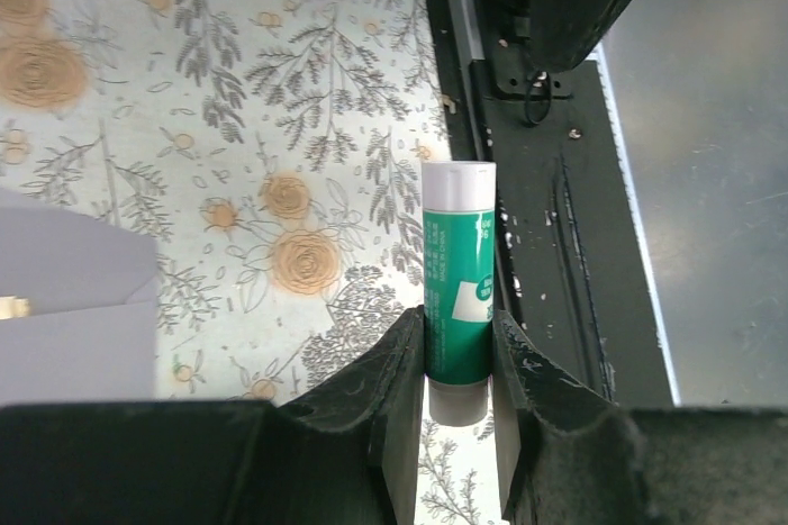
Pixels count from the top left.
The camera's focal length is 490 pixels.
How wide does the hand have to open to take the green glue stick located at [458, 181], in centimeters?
The width across the green glue stick located at [458, 181] works out to 1.8 centimeters.

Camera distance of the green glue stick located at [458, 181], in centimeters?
The green glue stick located at [458, 181] lies at roughly 12.0 centimeters from the camera.

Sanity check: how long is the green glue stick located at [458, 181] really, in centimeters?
A ruler laid along the green glue stick located at [458, 181] would read about 7.2 centimeters.

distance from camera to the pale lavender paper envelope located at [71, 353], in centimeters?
In camera coordinates, the pale lavender paper envelope located at [71, 353] has a depth of 23.7 centimeters.

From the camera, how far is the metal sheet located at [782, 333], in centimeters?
From the viewpoint of this photo, the metal sheet located at [782, 333] is 44.7 centimeters away.

